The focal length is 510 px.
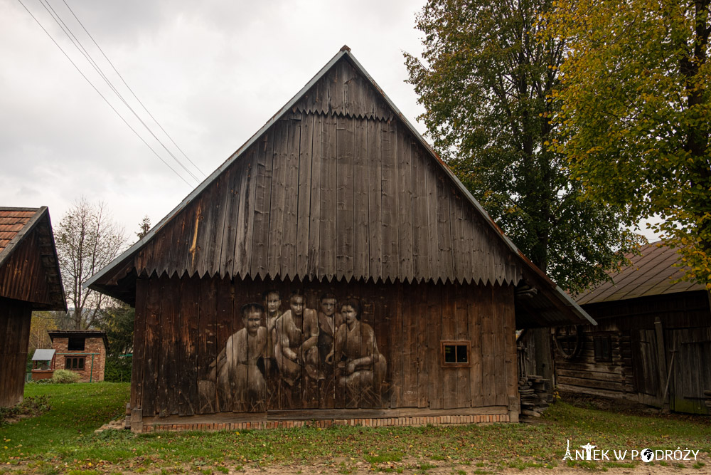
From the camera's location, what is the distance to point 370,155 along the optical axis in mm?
11391

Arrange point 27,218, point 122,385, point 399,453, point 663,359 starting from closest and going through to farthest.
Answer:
point 399,453 → point 27,218 → point 663,359 → point 122,385

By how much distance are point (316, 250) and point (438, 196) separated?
3030mm

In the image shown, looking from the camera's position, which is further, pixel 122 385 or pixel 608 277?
pixel 122 385

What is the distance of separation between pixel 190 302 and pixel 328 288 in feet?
9.42

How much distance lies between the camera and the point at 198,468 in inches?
290

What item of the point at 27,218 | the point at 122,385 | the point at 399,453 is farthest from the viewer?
the point at 122,385

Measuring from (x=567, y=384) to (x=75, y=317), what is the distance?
34195 millimetres

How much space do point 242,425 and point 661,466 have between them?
24.6 feet

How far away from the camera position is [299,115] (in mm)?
11266

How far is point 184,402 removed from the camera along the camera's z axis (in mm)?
10078

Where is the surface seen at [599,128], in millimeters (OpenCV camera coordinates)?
(6127, -2729, 12695)

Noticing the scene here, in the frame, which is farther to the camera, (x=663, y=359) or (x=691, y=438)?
(x=663, y=359)

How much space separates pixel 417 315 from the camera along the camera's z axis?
11.2 m

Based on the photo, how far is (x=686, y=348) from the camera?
15.5m

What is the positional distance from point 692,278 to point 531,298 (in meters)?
4.39

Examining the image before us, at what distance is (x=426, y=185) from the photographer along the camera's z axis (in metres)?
11.4

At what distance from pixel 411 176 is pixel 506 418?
19.0ft

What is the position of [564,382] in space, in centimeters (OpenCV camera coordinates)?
(908, 629, 2194)

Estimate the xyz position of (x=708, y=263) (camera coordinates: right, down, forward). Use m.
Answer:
(7.53, 0.56, 10.79)

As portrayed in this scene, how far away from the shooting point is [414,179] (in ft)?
37.4

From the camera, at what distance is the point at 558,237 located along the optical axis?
16391 millimetres
